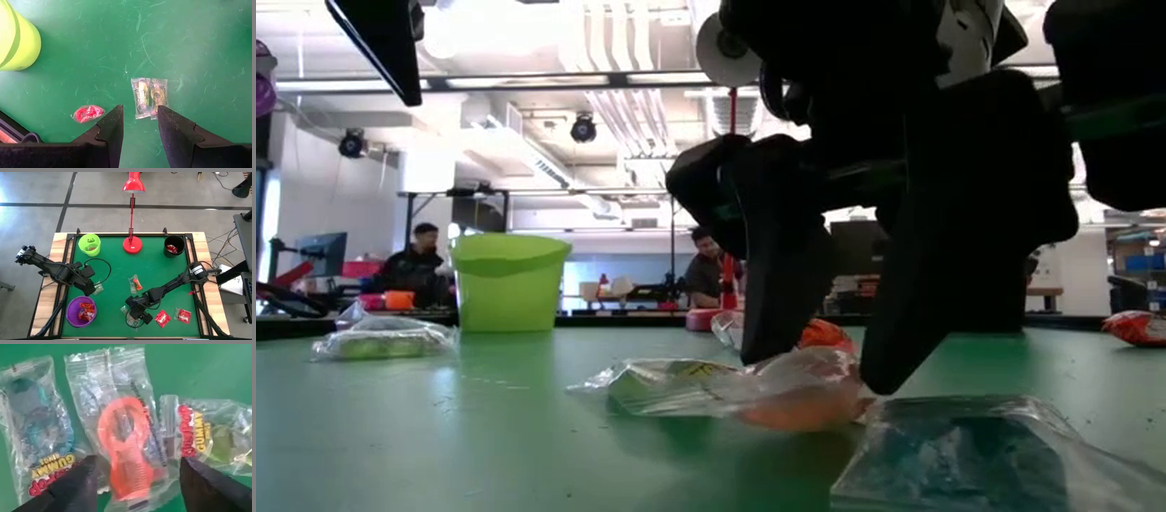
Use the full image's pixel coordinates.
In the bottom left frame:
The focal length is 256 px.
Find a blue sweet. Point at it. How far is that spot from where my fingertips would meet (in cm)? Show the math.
Where the fingertips would meet: at (147, 471), depth ≈ 10.9 cm
Blue sweet: at (37, 433), depth ≈ 11.9 cm
Forward = object depth − fingertip depth = 11.9 − 10.9 = 1.0 cm
Right of the fingertips ≈ -5.0 cm
Down from the fingertips ≈ -1.6 cm
Total distance = √(forward² + right² + down²) = √(1.0² + (-5.0)² + (-1.6)²) = 5.3 cm
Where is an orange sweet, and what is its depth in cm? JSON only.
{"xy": [126, 441], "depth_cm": 11.6}
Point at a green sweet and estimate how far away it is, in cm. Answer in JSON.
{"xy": [248, 441], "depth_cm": 12.1}
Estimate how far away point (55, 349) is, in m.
0.134
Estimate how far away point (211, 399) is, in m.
0.127
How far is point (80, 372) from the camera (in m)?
0.127
